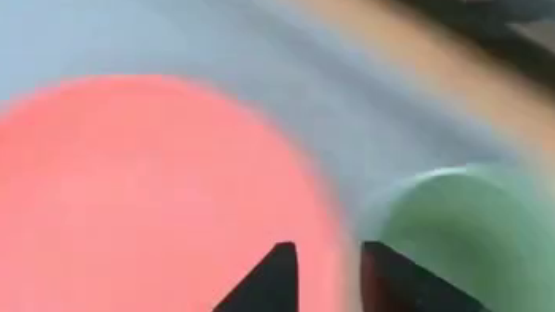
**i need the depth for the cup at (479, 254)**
25.7 cm

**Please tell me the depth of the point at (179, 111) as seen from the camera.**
27.2 cm

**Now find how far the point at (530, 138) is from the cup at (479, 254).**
6.8 cm

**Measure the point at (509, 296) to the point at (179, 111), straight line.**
19.1 cm

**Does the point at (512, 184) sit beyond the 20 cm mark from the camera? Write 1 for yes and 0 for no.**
1

